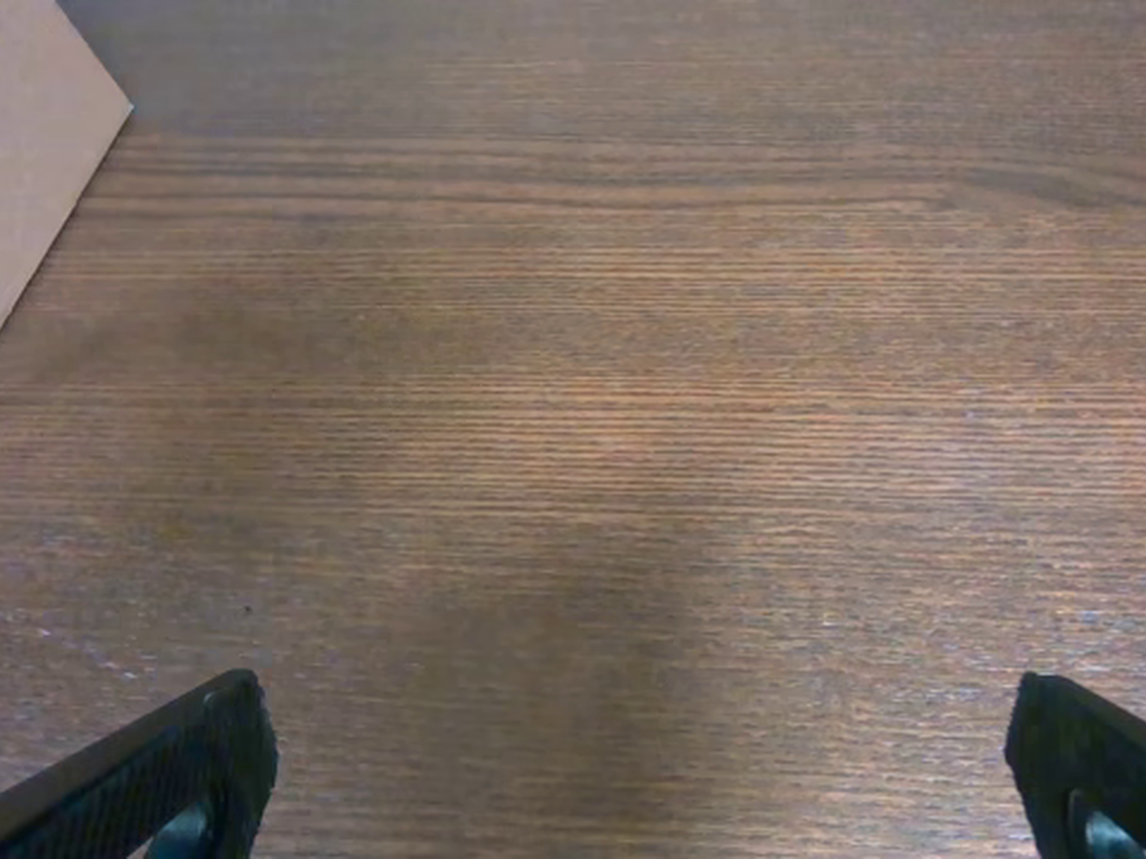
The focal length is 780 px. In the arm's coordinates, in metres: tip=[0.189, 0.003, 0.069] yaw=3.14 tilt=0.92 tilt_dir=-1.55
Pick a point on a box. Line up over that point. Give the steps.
Box: pixel (10, 106)
Where the gripper would land: (658, 768)
Offset right in the image ≈ -0.183 m
Offset up in the image ≈ 0.170 m
Image right, in the arm's axes = (cos(yaw), sin(yaw)) = (cos(3.14), sin(3.14)) = (-1.000, 0.002)
Image up, in the arm's axes = (-sin(yaw), cos(yaw)) = (-0.002, -1.000)
Move = offset right × image right + offset up × image up = -0.183 × (-1.000, 0.002) + 0.170 × (-0.002, -1.000) = (0.183, -0.170) m
Goal = tip + move = (0.189, 0.003) + (0.183, -0.170) = (0.372, -0.167) m
Length of the move = √(0.183² + (-0.170)²) = 0.250 m
Lined up before the move (within 0.02 m)? 0.250 ≥ 0.02, so no
